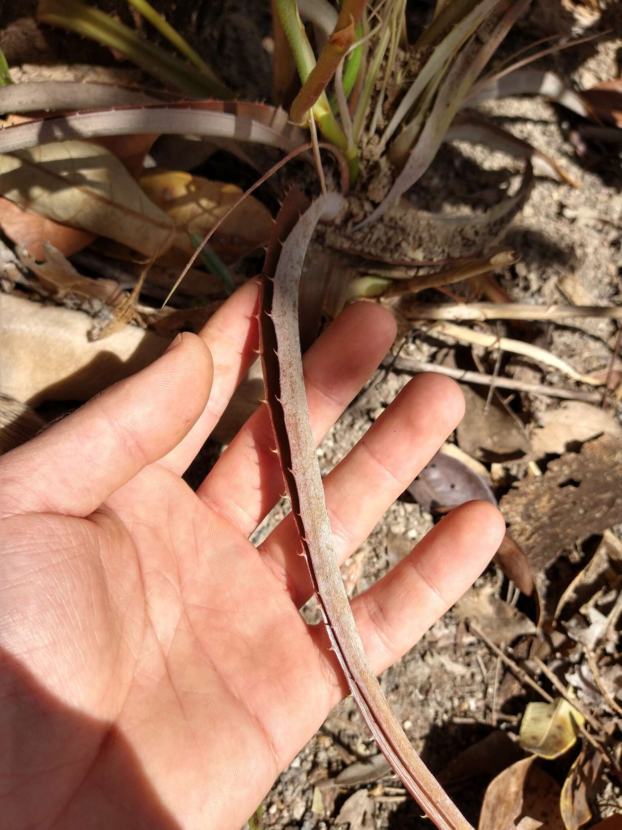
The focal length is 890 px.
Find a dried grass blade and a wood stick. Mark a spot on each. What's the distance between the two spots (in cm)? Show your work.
Dried grass blade: at (513, 349), depth ≈ 27.3 cm
Wood stick: at (490, 378), depth ≈ 27.1 cm
Offset across the image ≈ 1.2 cm
Depth offset = 27.3 - 27.1 = 0.2 cm
Distance = √(offset across the image² + depth offset²) = √(1.2² + 0.2²) = 1.2 cm
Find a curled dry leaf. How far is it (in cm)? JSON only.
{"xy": [204, 215], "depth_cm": 25.8}
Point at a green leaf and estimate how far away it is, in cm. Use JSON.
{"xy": [213, 262], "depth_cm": 25.1}
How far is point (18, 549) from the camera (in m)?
0.19
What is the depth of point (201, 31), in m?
0.28
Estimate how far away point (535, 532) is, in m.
0.26
